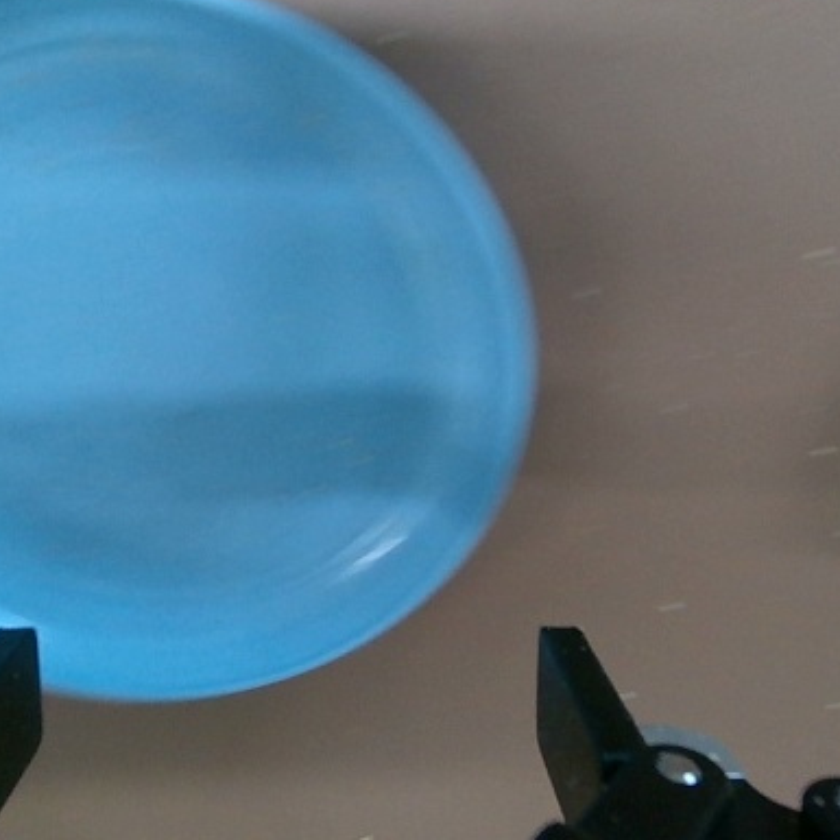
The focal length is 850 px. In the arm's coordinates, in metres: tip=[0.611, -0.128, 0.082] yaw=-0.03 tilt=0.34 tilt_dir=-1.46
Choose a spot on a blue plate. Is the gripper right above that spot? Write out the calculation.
Blue plate: pixel (116, 321)
Where the gripper would land: (293, 430)
Error right in the image ≈ -0.045 m
Error up in the image ≈ 0.035 m
Image right, in the arm's axes = (cos(yaw), sin(yaw)) = (cos(-0.03), sin(-0.03)) = (1.000, -0.030)
Image up, in the arm's axes = (-sin(yaw), cos(yaw)) = (0.030, 1.000)
Move = error right × image right + error up × image up = -0.045 × (1.000, -0.030) + 0.035 × (0.030, 1.000) = (-0.044, 0.036) m
Goal = tip + move = (0.611, -0.128) + (-0.044, 0.036) = (0.567, -0.092) m
Distance to move = √((-0.044)² + 0.036²) = 0.057 m
Lined up (within 0.02 m)? 0.057 ≥ 0.02, so no
